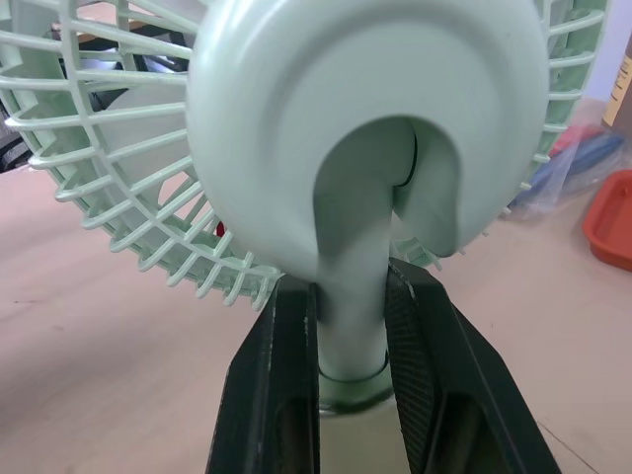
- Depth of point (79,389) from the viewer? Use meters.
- Point (79,389) sits about 0.251 m away.
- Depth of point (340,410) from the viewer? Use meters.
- Point (340,410) sits about 0.099 m away.
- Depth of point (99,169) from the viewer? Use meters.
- Point (99,169) sits about 0.083 m away.
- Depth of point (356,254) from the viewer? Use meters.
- Point (356,254) sits about 0.077 m away.
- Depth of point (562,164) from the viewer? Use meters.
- Point (562,164) sits about 0.314 m away.
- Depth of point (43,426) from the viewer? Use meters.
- Point (43,426) sits about 0.234 m away.
